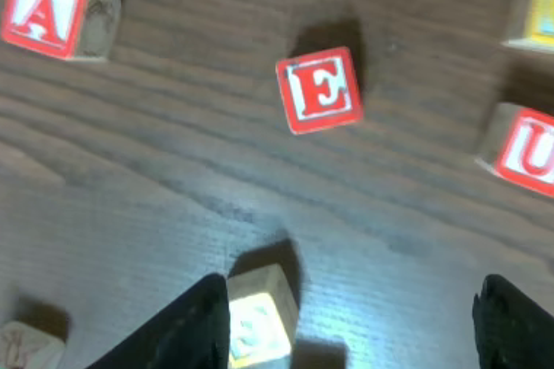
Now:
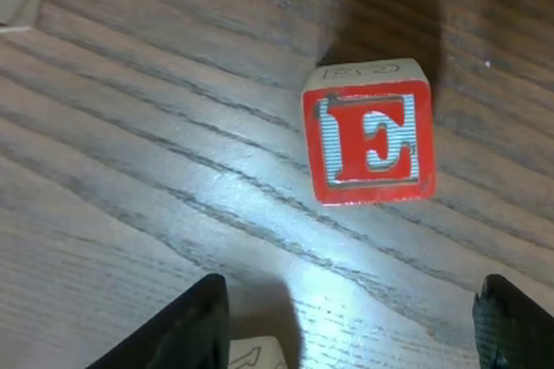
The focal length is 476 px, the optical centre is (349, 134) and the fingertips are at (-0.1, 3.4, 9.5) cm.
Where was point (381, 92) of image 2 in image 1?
[322, 58]
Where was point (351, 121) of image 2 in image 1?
[306, 77]
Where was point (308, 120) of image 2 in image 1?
[282, 81]
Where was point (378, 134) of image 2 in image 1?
[323, 84]
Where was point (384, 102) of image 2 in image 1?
[324, 63]
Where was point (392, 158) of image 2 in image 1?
[334, 97]
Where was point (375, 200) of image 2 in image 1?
[327, 125]
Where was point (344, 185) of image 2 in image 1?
[308, 118]
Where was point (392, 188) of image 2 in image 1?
[336, 116]
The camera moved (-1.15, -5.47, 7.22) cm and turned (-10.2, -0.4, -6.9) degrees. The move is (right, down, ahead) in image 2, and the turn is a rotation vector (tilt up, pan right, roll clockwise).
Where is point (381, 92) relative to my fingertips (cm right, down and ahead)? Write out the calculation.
Match in image 1: (322, 58)
Lens distortion: small
With the camera's turn undone = (322, 58) rotated by (10.2, 0.4, 6.9) degrees = (339, -35)
Disparity in y = -35 - 92 = -127 px
Pixels from centre = -35 - 134 = -169 px
Depth = (focal length * move down - pixels from centre * move ahead) / disparity = (476 * (-5.47) - (-169) * 7.22) / (-127) = (-2603.72 - (-1220.18)) / (-127) = -1383.54 / (-127) = 10.9 cm
Right of the camera = (x - centre x) * depth / focal length = (381 - 349) * 10.9 / 476 = 0.7 cm
Down from the camera = (y - centre y) * depth / focal length = (92 - 134) * 10.9 / 476 = -1.0 cm
From the fingertips = (right, down, depth) - fingertips = (0.7, -1.0, 10.9) - (-0.1, 3.4, 9.5) = (0.8, -4.4, 1.4) cm
Between the fingers? no
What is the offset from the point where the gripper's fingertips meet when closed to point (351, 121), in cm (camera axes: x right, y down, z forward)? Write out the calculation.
Match in image 1: (306, 77)
Lens distortion: small
With the camera's turn undone = (306, 77) rotated by (10.2, 0.4, 6.9) degrees = (320, -16)
Disparity in y = -16 - 121 = -137 px
Pixels from centre = -16 - 134 = -150 px
Depth = (focal length * move down - pixels from centre * move ahead) / disparity = (476 * (-5.47) - (-150) * 7.22) / (-137) = (-2603.72 - (-1083)) / (-137) = -1520.72 / (-137) = 11.1 cm
Right of the camera = (x - centre x) * depth / focal length = (351 - 349) * 11.1 / 476 = 0.0 cm
Down from the camera = (y - centre y) * depth / focal length = (121 - 134) * 11.1 / 476 = -0.3 cm
From the fingertips = (right, down, depth) - fingertips = (0.0, -0.3, 11.1) - (-0.1, 3.4, 9.5) = (0.1, -3.7, 1.6) cm
Between the fingers? no
